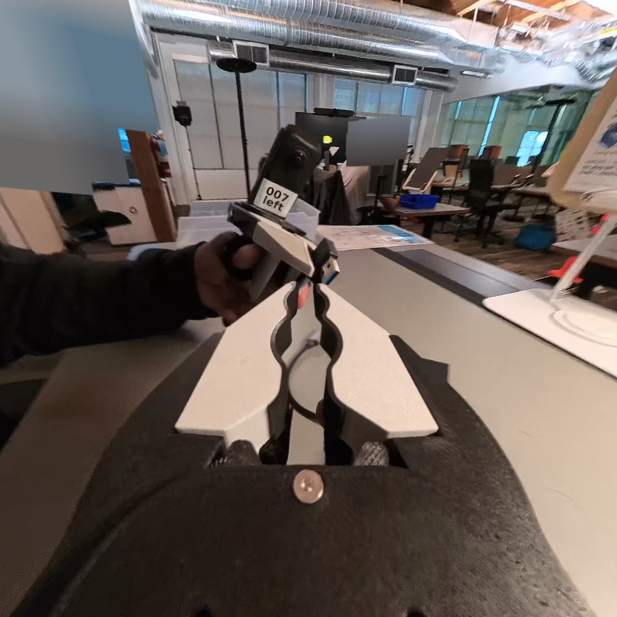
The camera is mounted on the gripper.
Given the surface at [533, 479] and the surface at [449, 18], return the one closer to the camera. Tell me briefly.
The surface at [533, 479] is nearer.
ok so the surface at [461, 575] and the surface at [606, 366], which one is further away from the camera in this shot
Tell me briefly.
The surface at [606, 366] is deeper.
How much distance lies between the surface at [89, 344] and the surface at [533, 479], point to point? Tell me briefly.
Straight line: 46.0 cm.
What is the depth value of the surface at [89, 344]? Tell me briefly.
31.7 cm.
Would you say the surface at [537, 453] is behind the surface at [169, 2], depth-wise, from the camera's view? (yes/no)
no
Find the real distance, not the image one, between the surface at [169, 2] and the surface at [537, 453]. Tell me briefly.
Around 577.8 cm.
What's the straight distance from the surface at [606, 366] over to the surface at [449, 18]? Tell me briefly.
approx 636.6 cm
